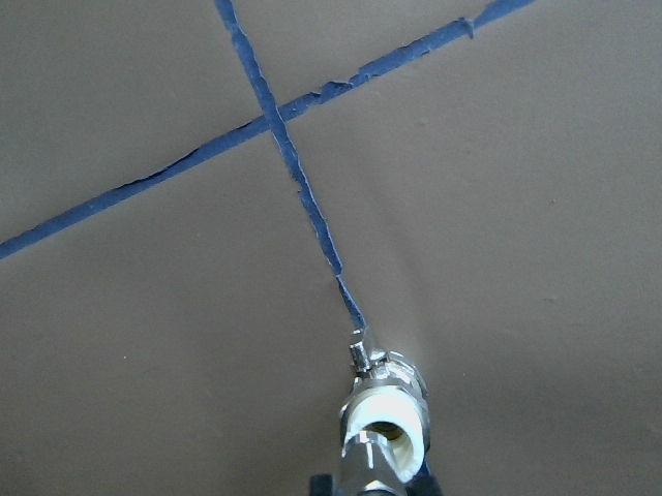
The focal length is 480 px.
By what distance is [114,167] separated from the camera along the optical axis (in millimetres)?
314

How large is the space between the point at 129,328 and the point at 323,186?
6.30 inches

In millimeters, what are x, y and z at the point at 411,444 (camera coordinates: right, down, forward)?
(32, 82, 197)

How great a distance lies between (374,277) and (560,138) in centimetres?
13.3

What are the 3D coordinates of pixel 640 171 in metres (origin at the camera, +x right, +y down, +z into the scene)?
(0.172, -0.042, 0.267)

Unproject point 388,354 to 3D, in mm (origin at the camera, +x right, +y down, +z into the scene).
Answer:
(34, 66, 290)

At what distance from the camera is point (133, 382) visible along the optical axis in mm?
320

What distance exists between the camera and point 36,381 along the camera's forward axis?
0.331 m

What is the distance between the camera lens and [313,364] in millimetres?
300

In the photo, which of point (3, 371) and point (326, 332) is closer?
point (326, 332)

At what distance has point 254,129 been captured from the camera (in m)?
0.298

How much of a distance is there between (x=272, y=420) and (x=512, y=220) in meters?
0.193

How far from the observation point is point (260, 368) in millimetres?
306

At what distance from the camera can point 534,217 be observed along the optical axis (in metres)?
0.277

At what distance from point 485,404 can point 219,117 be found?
240 mm

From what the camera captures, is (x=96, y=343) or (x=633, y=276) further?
(x=96, y=343)

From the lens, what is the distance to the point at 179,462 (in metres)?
0.317

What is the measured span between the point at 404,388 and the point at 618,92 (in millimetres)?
202

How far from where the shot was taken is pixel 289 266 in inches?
11.80

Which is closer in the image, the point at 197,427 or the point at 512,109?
the point at 512,109

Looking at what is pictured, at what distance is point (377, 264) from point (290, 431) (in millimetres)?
121
